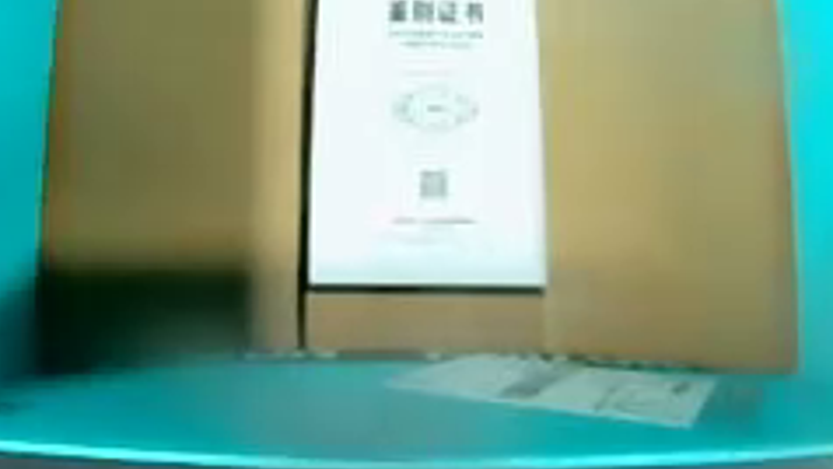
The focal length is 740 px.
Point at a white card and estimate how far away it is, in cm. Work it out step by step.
Position in the image: (421, 71)
Edges: (313, 126), (540, 126)
Size in pixels = 540 - 313 = 227 px
Physical size ≈ 10.9 cm
Distance = focal length × physical size / size in pixels = 740 × 10.9 / 227 = 35.5 cm
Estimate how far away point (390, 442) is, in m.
0.20
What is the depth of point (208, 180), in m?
0.34
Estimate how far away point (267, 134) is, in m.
0.34
